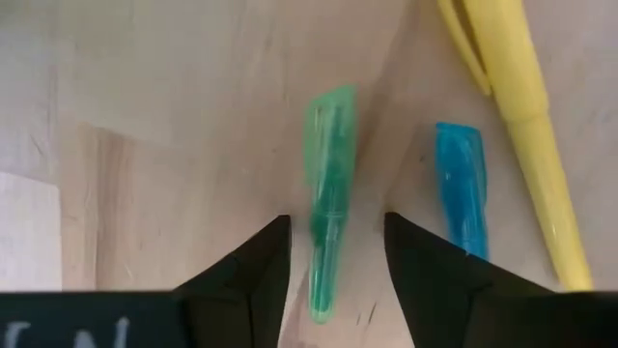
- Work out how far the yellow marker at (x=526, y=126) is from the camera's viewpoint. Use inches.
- approximately 3.4in
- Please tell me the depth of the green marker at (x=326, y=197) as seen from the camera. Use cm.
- approximately 10.3cm
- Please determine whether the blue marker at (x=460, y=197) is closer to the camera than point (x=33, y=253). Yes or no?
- yes
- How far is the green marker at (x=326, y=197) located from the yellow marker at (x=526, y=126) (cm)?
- approximately 6.1cm
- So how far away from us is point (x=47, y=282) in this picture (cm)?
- approximately 12.6cm
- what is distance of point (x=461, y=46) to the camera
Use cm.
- approximately 8.2cm
